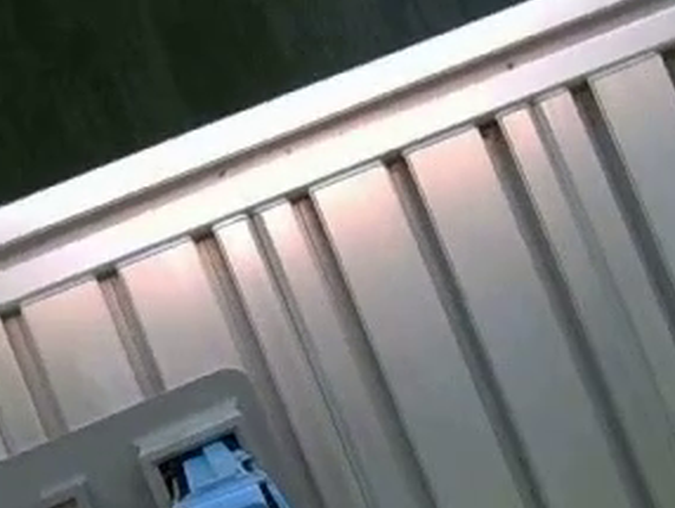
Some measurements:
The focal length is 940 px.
quick check: the spot at (470,272) or the spot at (390,3) closer to cam?
1) the spot at (470,272)
2) the spot at (390,3)

1

How far is the spot at (69,284) from where the picture was taken?
1) 17.9 cm
2) 67.2 cm
3) 9.2 cm
4) 34.6 cm

4

depth from camera for the spot at (310,64)
1) 121.8 cm
2) 73.8 cm

1

